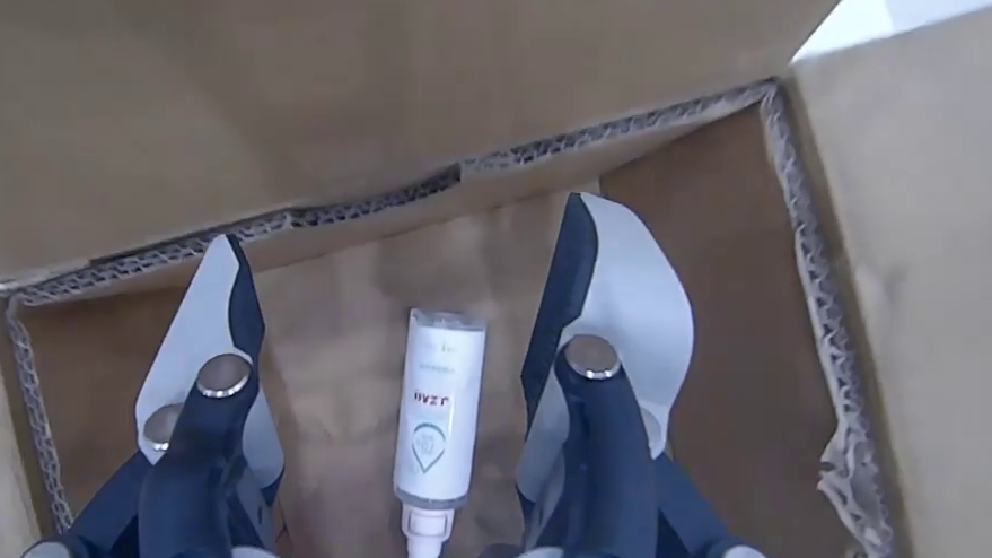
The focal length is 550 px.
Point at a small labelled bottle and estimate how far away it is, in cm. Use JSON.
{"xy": [445, 345], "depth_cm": 25.4}
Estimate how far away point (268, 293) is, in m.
0.308
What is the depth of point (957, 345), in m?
0.137
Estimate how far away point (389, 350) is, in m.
0.301
